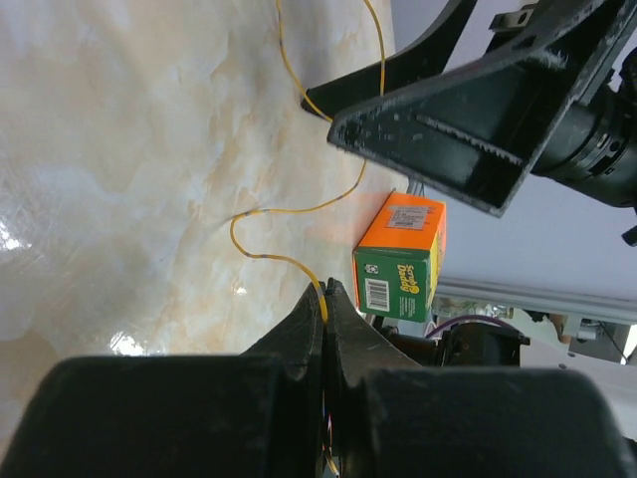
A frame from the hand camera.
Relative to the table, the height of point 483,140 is 11.0 centimetres.
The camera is 11.6 centimetres above the table.
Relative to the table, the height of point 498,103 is 11.5 centimetres.
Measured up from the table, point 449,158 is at 9.7 centimetres.
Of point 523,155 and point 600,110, point 600,110 is higher.
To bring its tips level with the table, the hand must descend 6.0 centimetres.
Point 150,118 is 0.0 centimetres above the table.
